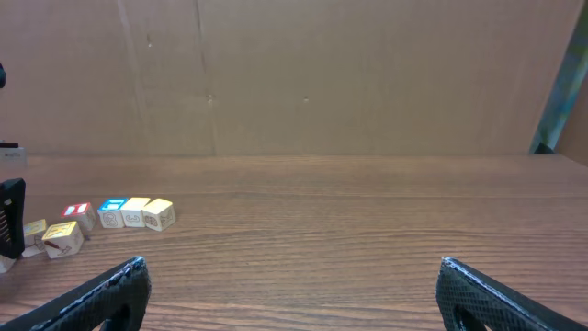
<question>Project the fingertip-to-wooden block at pixel <64, 237> vector onto the approach axis: how long is it? In cm, please. Roughly is fine. Reply in plain English.</question>
<answer>The axial distance from the jaws to the wooden block at pixel <64, 237> is 21cm.</answer>
<question>Give the depth of the pale block at pixel <131, 211> relative to the camera. In cm, please. Roughly is fine. Reply in plain English.</question>
<answer>The distance from the camera to the pale block at pixel <131, 211> comes out to 40cm.</answer>
<question>Is the pale block at pixel <131, 211> left or right of the gripper, and by how much? In cm, please. Roughly is fine. Reply in plain English.</question>
<answer>The left-right offset of the pale block at pixel <131, 211> with respect to the end effector is 22cm left.</answer>
